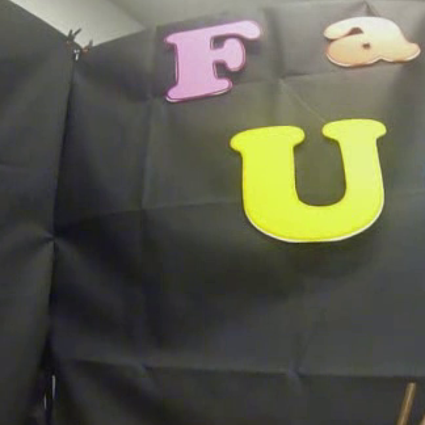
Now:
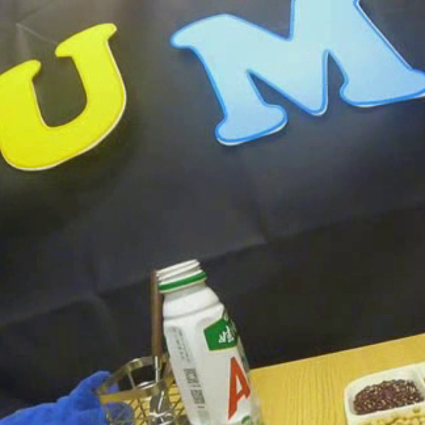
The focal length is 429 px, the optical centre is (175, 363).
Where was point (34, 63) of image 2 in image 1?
[298, 131]
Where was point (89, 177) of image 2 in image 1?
[321, 264]
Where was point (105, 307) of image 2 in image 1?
[299, 387]
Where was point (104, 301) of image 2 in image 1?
[300, 380]
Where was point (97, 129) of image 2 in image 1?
[349, 224]
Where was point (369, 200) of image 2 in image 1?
out of view
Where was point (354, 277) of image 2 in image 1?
out of view
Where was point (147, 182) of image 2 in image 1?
[382, 288]
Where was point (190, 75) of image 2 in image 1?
out of view
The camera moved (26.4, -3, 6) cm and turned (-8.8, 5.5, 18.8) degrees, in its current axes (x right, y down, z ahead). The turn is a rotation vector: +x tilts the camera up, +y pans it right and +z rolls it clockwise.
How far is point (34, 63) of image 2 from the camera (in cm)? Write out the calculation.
Match in image 1: (298, 131)
Lens distortion: too large to triangulate
Depth by eye ≈ 60.1 cm
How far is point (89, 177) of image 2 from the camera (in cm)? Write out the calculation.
Match in image 1: (321, 264)
Lens distortion: too large to triangulate
Depth by eye ≈ 65.4 cm
